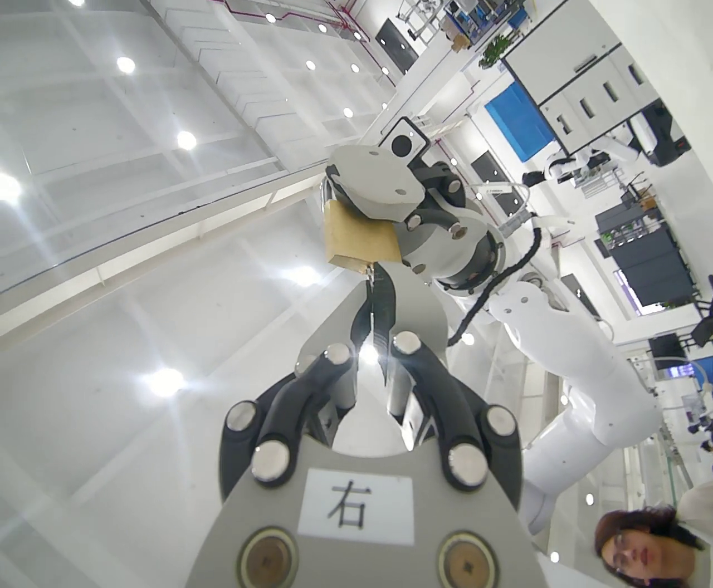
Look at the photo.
Q1. What depth does the camera see the point at (263, 378) at (meters)? Leave out the unit.
A1. 2.94

Q2. Depth estimate for the point at (302, 163), please. Give it in meters. Leave out the unit.
A2. 3.85

Q3. Distance of the point at (93, 109) from the lens (meters)? Leave out the unit.
A3. 2.77

Q4. What's the camera's distance to the point at (181, 378) (meters)? Leave out the unit.
A4. 2.49

